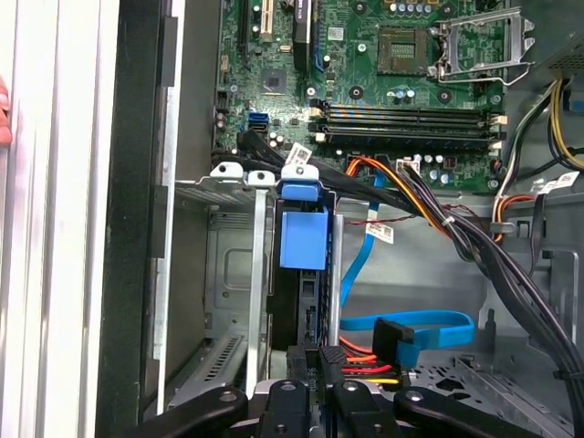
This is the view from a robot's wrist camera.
the point at <377, 49> depth (from camera) = 312 millimetres.
the point at <411, 321> depth (from camera) = 205 millimetres.
the point at <401, 406> depth (from camera) = 103 millimetres.
the point at <514, 248> depth (from camera) = 265 millimetres.
